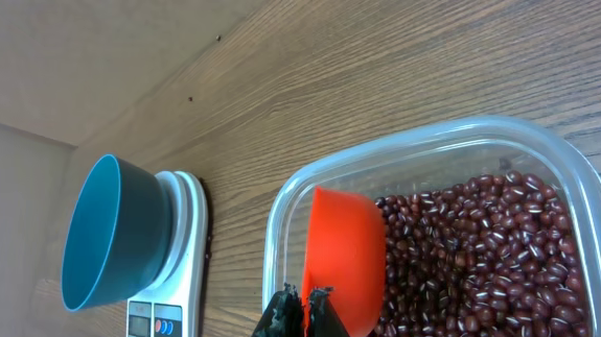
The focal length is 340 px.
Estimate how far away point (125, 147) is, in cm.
68.0
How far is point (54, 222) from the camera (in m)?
0.957
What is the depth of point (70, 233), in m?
0.414
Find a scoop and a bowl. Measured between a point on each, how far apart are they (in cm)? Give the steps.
Scoop: at (346, 255), depth ≈ 12.1 cm
Bowl: at (116, 248), depth ≈ 30.5 cm
Difference across the image ≈ 19.1 cm
Depth difference = 30.5 - 12.1 = 18.4 cm
Total distance = √(difference across the image² + depth difference²) = √(19.1² + 18.4²) = 26.5 cm
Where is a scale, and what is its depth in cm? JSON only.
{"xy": [162, 308], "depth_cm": 37.7}
